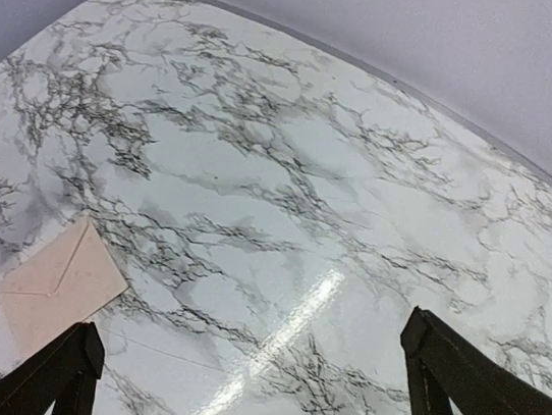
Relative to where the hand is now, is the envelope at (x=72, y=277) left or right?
From what I can see, left.
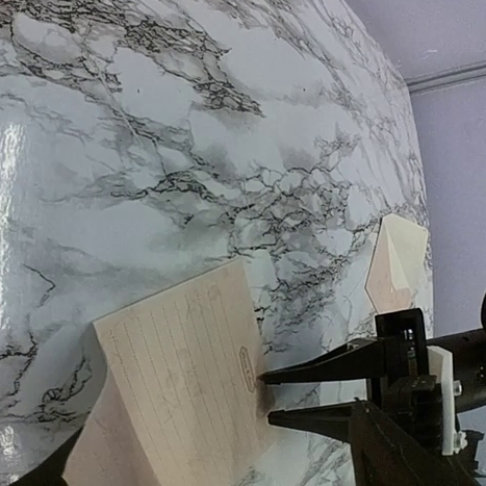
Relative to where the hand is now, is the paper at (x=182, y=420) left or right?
From what I can see, left.
